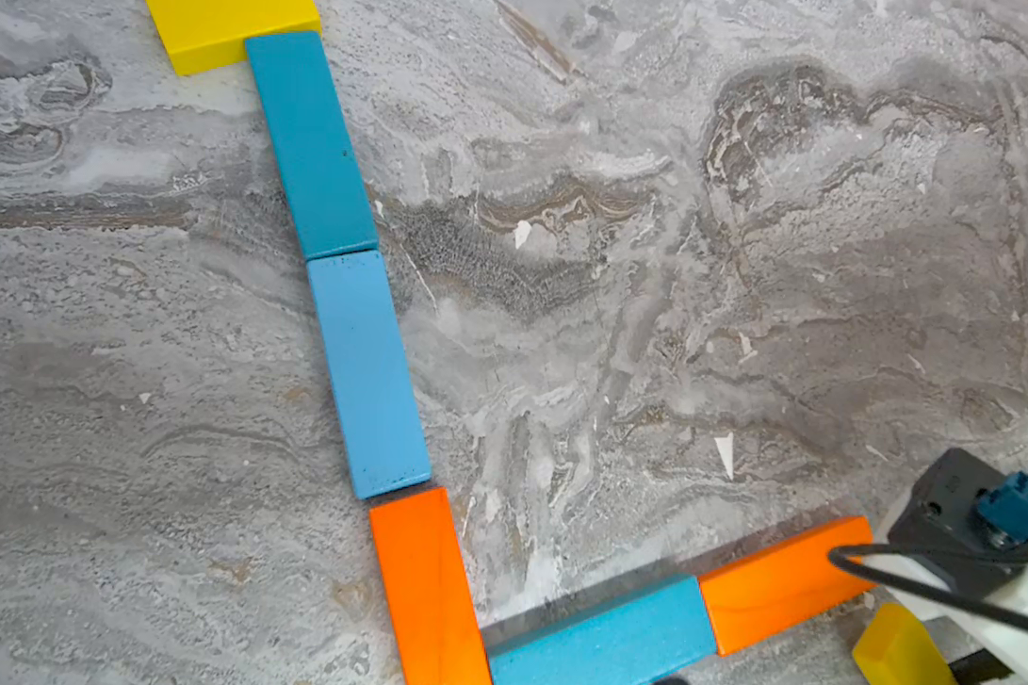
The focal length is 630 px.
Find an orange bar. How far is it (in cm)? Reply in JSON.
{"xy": [413, 522], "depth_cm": 23.1}
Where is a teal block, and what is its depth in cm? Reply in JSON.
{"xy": [318, 169], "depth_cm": 24.6}
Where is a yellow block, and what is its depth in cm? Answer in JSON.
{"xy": [219, 8], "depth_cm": 24.8}
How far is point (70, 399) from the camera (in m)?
0.221
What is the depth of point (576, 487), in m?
0.264
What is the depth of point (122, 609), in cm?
21.3
